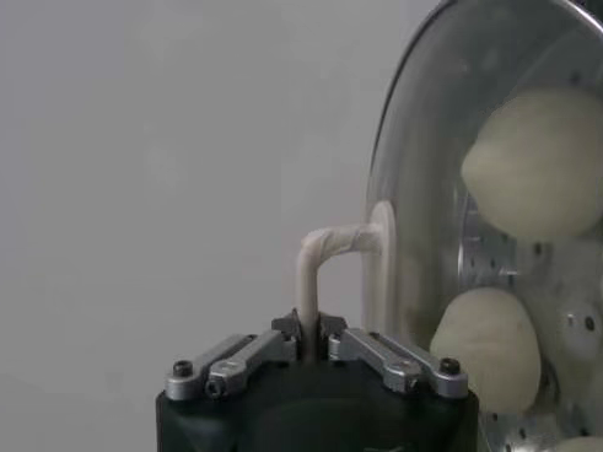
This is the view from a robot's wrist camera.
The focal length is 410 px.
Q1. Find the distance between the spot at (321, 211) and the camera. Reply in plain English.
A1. In camera coordinates, the spot at (321, 211) has a depth of 49.7 cm.

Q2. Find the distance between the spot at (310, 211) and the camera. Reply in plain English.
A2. In camera coordinates, the spot at (310, 211) has a depth of 49.6 cm.

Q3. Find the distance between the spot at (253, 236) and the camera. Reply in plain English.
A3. In camera coordinates, the spot at (253, 236) has a depth of 50.0 cm.

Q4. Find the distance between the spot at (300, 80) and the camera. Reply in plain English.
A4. In camera coordinates, the spot at (300, 80) has a depth of 48.6 cm.

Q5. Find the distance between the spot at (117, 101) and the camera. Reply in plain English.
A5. In camera coordinates, the spot at (117, 101) has a depth of 49.1 cm.

